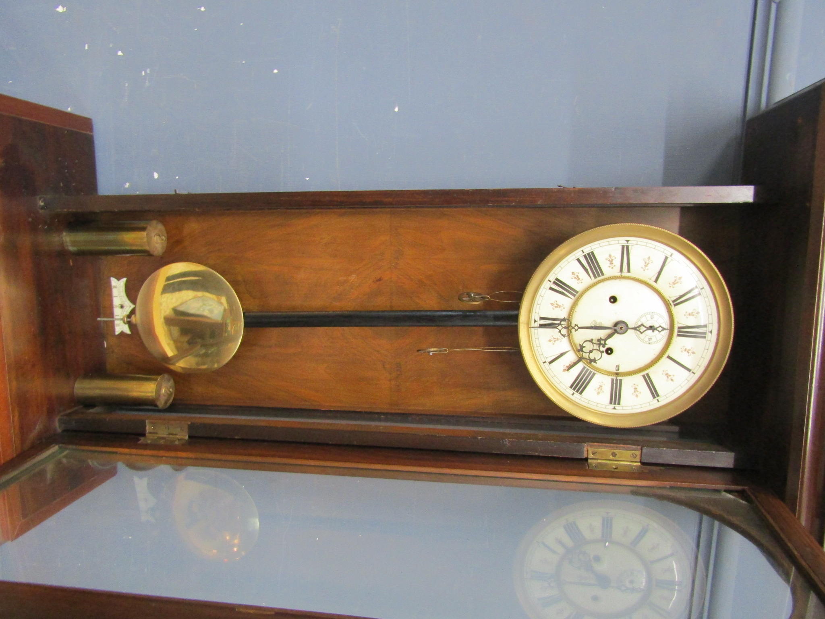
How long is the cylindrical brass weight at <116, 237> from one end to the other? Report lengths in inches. I'd put the cylindrical brass weight at <116, 237> at 4.2 in.
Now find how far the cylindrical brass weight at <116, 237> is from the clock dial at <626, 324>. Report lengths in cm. The distance is about 51.5 cm.
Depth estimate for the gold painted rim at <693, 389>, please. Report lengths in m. 0.612 m from the camera.
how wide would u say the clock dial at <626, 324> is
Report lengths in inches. The clock dial at <626, 324>: about 7.8 in.
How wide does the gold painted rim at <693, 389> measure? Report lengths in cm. I'd estimate 19.9 cm.
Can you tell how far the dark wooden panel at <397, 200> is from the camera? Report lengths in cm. About 60.4 cm from the camera.
